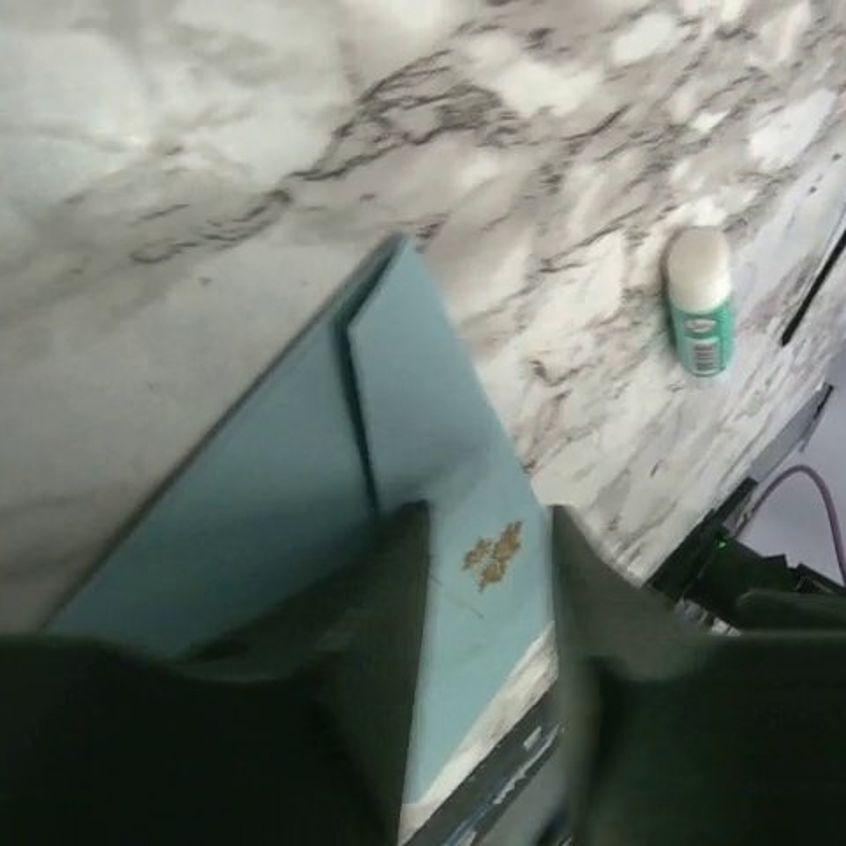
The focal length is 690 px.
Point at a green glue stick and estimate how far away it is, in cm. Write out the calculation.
Position in the image: (697, 259)
Edge pixels: (668, 304), (732, 300)
Apparent size = sqrt((732 - 668)**2 + (304 - 300)**2) = 64 px
Real size ~ 1.8 cm
Depth = focal length * real size / apparent size = 690 * 1.8 / 64 = 19.4 cm
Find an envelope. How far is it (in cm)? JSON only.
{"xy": [371, 418], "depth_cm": 12.4}
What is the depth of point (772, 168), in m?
0.24
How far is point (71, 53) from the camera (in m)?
0.06
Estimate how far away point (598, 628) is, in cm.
8.2
